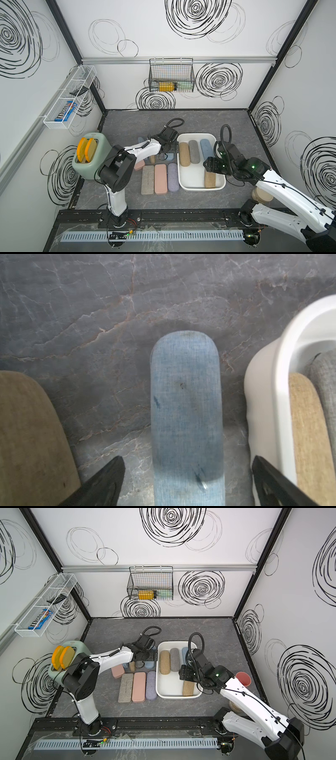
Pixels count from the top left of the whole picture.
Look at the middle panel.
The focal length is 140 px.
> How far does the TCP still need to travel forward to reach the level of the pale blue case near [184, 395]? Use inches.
1.2 in
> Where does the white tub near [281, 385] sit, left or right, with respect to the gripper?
Right
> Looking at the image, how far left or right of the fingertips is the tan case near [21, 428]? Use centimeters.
10.3 cm left
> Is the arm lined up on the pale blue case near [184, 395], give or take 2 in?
Yep
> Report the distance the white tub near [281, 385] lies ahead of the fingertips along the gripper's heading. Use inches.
0.3 in
